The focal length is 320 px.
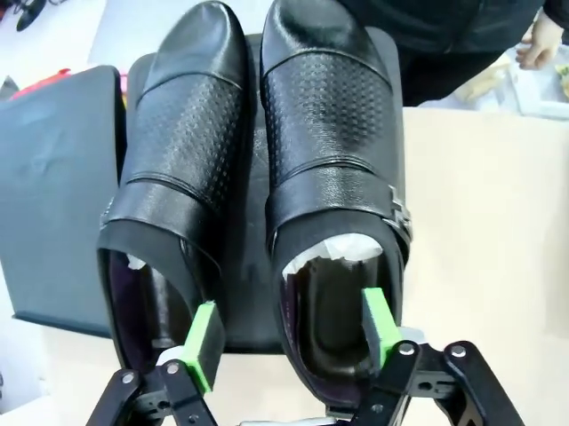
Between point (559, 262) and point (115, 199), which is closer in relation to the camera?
point (115, 199)

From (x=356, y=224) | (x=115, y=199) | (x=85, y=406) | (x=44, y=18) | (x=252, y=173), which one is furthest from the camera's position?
(x=44, y=18)

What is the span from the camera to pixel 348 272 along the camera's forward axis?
5.74 inches

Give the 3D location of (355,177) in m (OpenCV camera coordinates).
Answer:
(0.031, -0.018, 0.143)

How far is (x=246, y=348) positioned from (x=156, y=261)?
0.146 metres

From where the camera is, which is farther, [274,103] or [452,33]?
[452,33]

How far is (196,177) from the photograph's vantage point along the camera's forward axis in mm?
167

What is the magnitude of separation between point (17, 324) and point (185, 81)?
2162 millimetres

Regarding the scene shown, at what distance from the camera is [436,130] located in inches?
12.25

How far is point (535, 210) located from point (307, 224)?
0.317 meters

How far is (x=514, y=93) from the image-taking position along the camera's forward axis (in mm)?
1172

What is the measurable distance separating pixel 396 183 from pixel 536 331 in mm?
299

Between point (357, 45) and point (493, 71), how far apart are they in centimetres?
135.3

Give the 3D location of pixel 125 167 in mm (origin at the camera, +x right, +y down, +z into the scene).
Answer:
(-96, -30, 175)

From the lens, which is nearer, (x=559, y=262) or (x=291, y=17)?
(x=291, y=17)

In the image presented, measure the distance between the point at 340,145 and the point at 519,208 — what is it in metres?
0.275

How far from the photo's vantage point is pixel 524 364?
27.8cm

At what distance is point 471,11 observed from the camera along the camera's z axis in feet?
0.972

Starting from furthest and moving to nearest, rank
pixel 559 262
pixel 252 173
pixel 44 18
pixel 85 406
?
pixel 44 18
pixel 85 406
pixel 559 262
pixel 252 173

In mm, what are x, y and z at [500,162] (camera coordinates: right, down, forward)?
(239, -62, 301)

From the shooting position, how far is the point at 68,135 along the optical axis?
0.792 feet

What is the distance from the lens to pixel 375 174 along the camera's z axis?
15.1cm

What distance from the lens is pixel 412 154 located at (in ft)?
1.026
